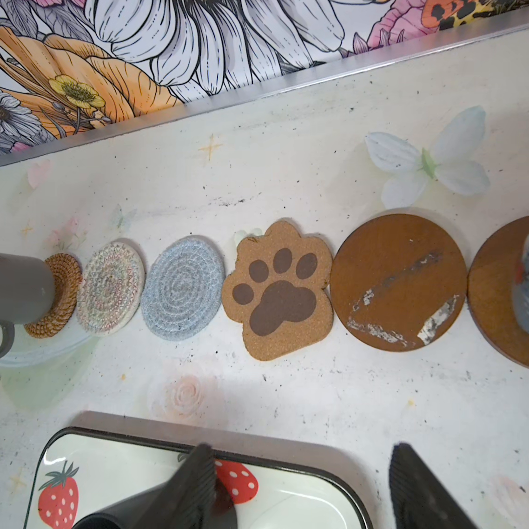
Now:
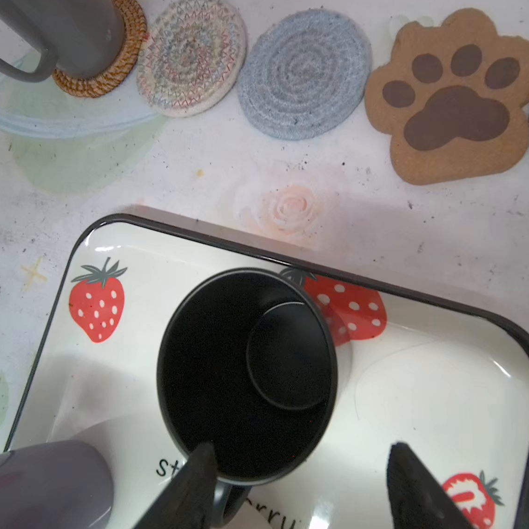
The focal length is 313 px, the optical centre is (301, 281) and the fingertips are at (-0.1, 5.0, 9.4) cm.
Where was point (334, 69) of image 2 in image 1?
[200, 282]
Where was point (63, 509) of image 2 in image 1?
out of view
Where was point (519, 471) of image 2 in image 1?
out of view
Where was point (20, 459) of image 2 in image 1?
out of view
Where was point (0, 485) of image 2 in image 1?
out of view
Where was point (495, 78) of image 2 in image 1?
[302, 270]
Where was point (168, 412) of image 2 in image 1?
out of view
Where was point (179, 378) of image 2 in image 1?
out of view
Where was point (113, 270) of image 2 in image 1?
[69, 471]
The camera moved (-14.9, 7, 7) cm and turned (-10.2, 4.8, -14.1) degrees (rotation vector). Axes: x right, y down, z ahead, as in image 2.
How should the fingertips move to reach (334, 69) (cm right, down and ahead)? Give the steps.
Match in image 1: (200, 282)
Lens distortion: small
Corrected for the turn = (200, 282) rotated by (10.2, -4.8, 14.1) degrees = (178, 196)
Parallax in x = 178 - 334 = -156 px
Pixels from centre = 178 - 301 = -123 px
Depth = (focal length * move right - pixels from centre * move ahead) / parallax = (313 * (-14.9) - (-123) * 7) / (-156) = (-4663.7 - (-861)) / (-156) = -3802.7 / (-156) = 24.4 cm
Right of the camera ≈ 2.6 cm
Down from the camera ≈ -15.6 cm
Offset = (right, down, depth) - fingertips = (2.6, -15.6, 24.4) - (-0.1, 5.0, 9.4) = (2.7, -20.6, 15.0) cm
If I closed now, would that point be between the fingertips? no
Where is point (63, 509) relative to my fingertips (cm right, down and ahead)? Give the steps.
Match in image 1: out of view, so can't triangulate
Depth ≈ 19.7 cm
Right of the camera ≈ -15.0 cm
Down from the camera ≈ 13.4 cm
Offset = (right, down, depth) - fingertips = (-15.0, 13.4, 19.7) - (-0.1, 5.0, 9.4) = (-14.9, 8.4, 10.3) cm
If I closed now, would that point be between the fingertips? no
